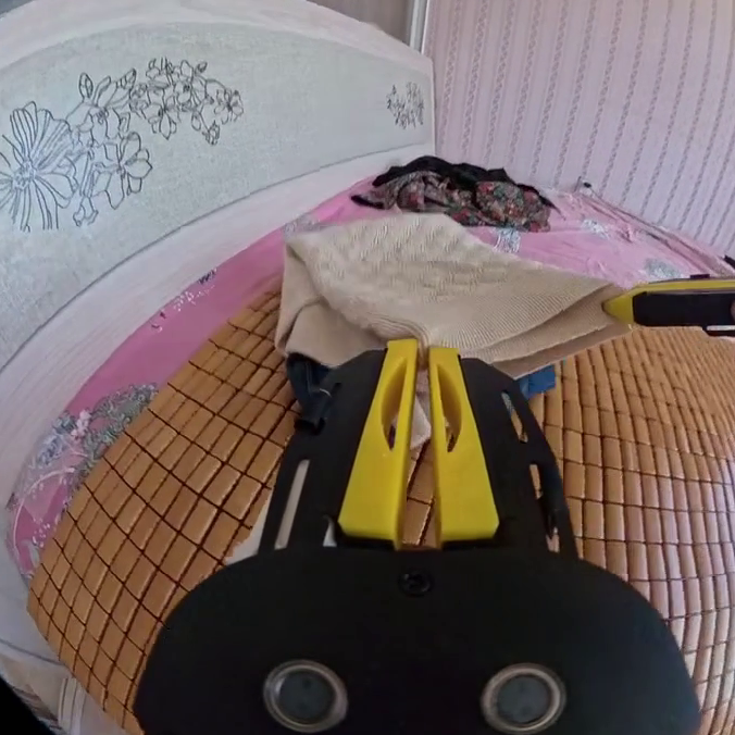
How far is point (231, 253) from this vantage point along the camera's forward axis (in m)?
0.555

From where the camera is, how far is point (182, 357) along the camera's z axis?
0.373 metres

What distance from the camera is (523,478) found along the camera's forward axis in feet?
0.219

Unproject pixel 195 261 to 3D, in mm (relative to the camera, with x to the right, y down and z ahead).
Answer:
(-313, -178, 488)

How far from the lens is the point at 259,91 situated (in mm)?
440

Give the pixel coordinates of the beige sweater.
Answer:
(424,286)

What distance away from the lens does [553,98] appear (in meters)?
0.931

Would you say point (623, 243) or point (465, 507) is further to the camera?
point (623, 243)

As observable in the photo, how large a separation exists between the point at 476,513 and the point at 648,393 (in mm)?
441

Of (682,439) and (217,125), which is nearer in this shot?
(682,439)

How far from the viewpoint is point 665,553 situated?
0.171 metres

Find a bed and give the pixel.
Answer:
(663, 505)

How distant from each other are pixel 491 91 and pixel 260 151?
4.456 feet

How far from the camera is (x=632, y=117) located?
782mm

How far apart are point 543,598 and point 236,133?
0.684 metres

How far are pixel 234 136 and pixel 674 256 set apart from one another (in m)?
1.427

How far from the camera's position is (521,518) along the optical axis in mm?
59

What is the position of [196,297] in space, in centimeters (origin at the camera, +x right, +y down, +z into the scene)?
(-28.3, -10.7, 45.9)
